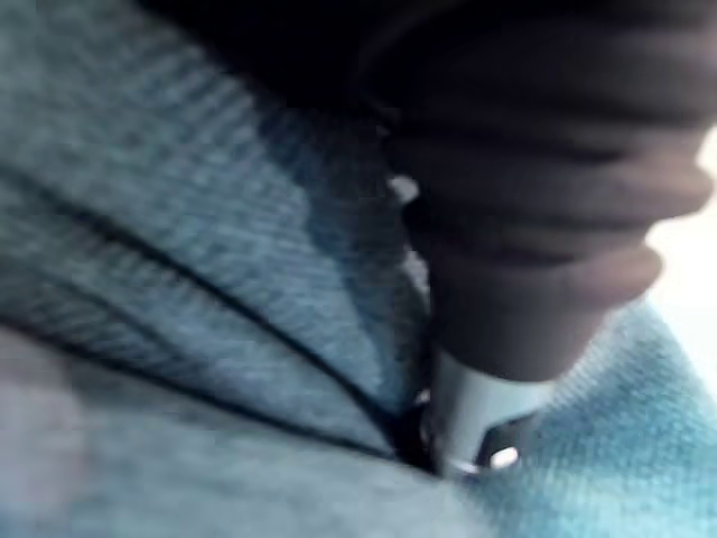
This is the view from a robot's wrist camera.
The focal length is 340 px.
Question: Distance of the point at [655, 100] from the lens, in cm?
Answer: 8.1 cm.

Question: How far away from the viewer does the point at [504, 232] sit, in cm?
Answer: 9.8 cm.

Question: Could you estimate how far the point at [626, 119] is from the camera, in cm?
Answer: 8.4 cm.

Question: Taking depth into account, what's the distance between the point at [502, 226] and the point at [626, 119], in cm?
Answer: 3.8 cm.

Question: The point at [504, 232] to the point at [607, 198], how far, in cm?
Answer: 2.6 cm.

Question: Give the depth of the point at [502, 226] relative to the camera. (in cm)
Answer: 9.8 cm.

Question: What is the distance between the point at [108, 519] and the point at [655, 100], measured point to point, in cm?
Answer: 17.9 cm.

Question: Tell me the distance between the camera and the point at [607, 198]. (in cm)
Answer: 9.0 cm.

